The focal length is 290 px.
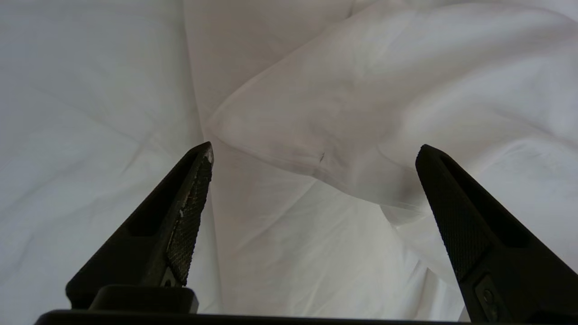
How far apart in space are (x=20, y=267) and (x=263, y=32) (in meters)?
0.18

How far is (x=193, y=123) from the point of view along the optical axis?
19.5cm

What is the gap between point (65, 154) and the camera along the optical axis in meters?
0.15

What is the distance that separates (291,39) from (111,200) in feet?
0.47

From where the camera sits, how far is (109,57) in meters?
0.16

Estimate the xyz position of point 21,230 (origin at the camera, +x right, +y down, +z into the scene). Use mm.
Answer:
(-138, 33, 149)

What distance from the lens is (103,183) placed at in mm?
167

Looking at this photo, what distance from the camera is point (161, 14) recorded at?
0.17m

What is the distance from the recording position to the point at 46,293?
16.5 centimetres

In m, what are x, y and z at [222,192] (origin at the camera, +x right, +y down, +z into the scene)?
(-0.042, 0.016, 0.182)

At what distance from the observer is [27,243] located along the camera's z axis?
15.2 centimetres

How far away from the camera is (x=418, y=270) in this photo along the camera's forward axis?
226 millimetres

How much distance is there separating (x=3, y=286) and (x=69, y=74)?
0.383 ft

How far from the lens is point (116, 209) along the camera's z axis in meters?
0.17

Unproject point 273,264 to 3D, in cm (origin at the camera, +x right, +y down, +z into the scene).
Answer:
(-1.1, 6.4, 19.0)

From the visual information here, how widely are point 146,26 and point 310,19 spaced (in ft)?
0.33

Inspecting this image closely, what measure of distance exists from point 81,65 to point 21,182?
66 millimetres
